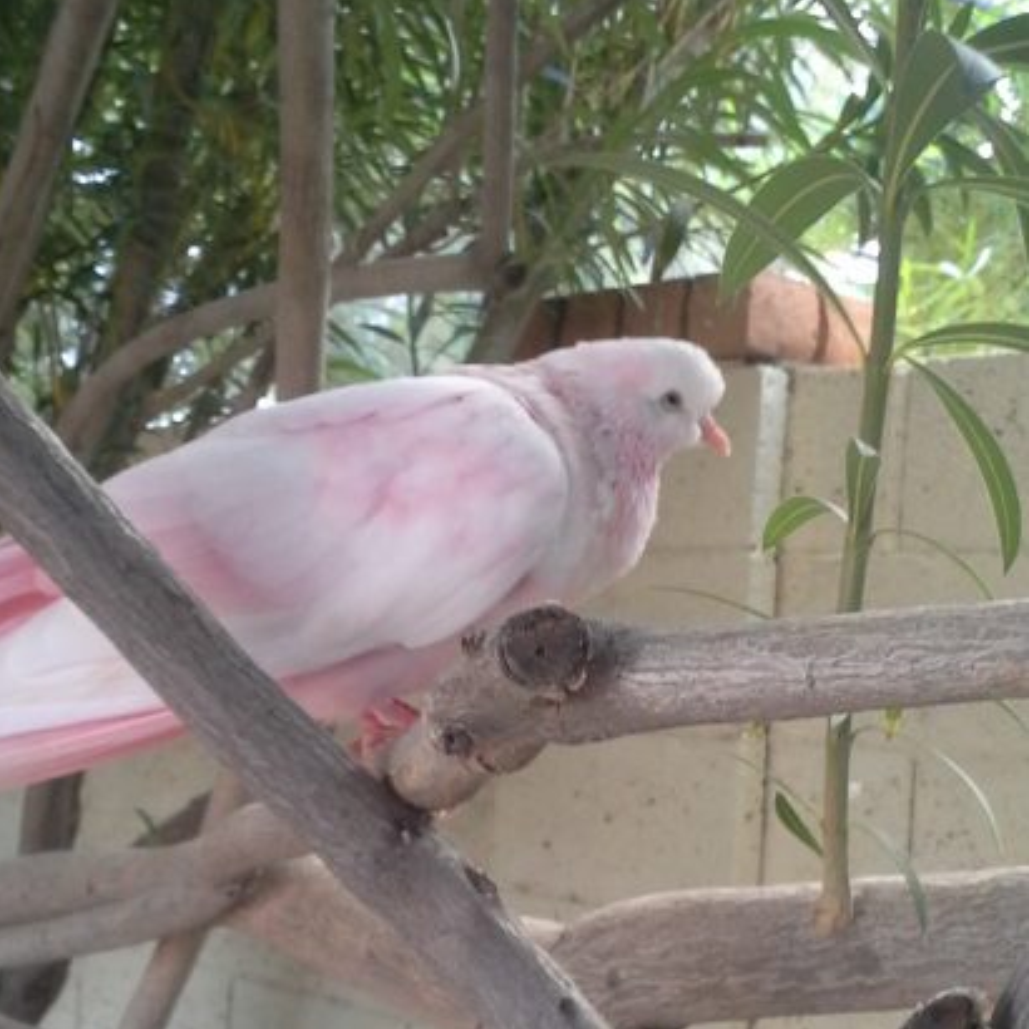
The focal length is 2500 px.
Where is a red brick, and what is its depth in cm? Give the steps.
Pixel: (711, 319)
Edges: (533, 317), (869, 325)
Span in pixels = √((869 - 533)² + (325 - 317)²) = 336 px
Real span ≈ 18.0 cm
Distance = focal length · real span / span in pixels = 2500 · 18.0 / 336 = 133.9 cm
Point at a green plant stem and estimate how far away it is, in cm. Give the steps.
Pixel: (859, 575)
Edges: (824, 932), (894, 199)
Span in pixels = √((894 - 824)² + (932 - 199)²) = 736 px
Real span ≈ 24.5 cm
Distance = focal length · real span / span in pixels = 2500 · 24.5 / 736 = 83.2 cm
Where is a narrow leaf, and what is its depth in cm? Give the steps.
Pixel: (719, 204)
Edges: (565, 154), (867, 342)
Span in pixels = √((867 - 565)² + (342 - 154)²) = 356 px
Real span ≈ 12.3 cm
Distance = focal length · real span / span in pixels = 2500 · 12.3 / 356 = 86.4 cm
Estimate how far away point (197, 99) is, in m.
1.240
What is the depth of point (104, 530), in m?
0.699
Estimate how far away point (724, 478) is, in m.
1.293
